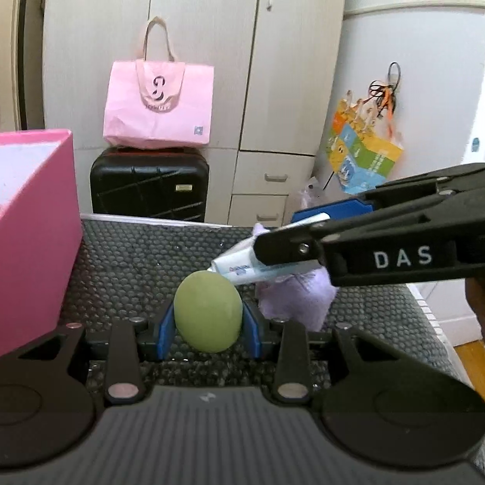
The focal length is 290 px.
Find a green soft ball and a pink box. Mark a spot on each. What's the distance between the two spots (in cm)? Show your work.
Green soft ball: at (207, 303), depth ~ 13.0 cm
Pink box: at (5, 300), depth ~ 11.2 cm
Offset across the image ~ 9.7 cm
Depth offset = 13.0 - 11.2 = 1.8 cm
Total distance = sqrt(offset across the image**2 + depth offset**2) = sqrt(9.7**2 + 1.8**2) = 9.9 cm
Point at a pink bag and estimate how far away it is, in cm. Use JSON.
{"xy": [158, 104], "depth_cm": 77.9}
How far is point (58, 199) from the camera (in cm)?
19.7
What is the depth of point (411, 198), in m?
0.14
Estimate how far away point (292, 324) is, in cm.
10.2
